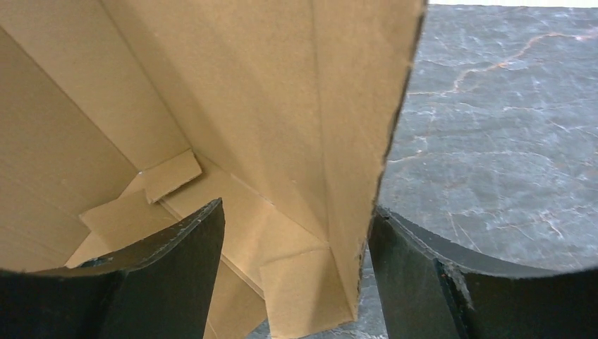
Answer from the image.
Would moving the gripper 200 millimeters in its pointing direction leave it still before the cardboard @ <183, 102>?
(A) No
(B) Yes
A
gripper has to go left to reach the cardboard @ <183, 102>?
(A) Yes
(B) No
A
